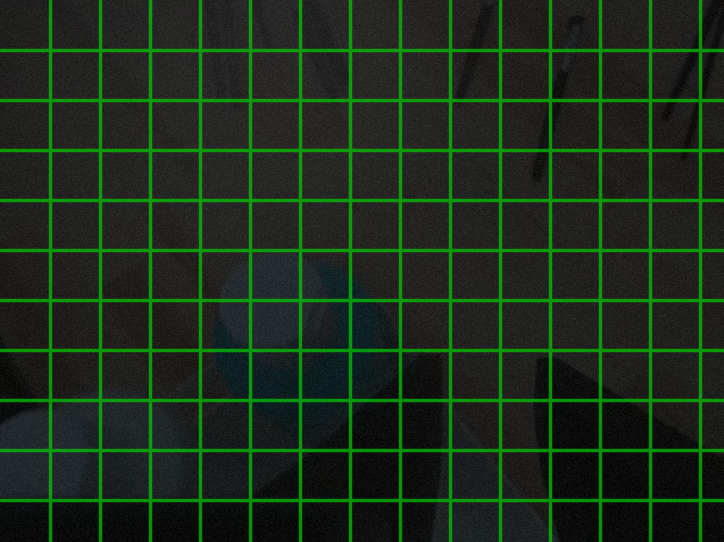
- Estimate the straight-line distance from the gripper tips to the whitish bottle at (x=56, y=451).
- 4 inches.
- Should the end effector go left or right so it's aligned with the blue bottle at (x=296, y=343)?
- Left.
